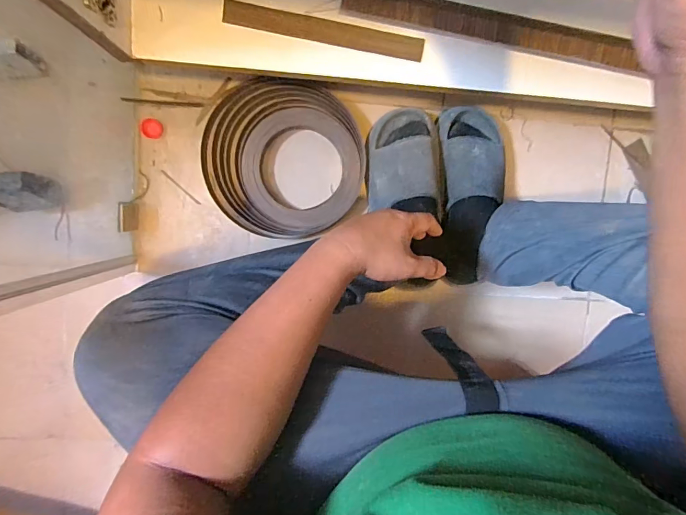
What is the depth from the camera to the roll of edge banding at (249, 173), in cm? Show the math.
Edge pixels: (200, 159), (365, 159)
True size across the line of sight ≈ 25.8 cm
Apparent size = 365 - 200 = 165 px
Focal length ≈ 400 px
Distance = focal length · true size / apparent size = 400 · 25.8 / 165 = 62.5 cm
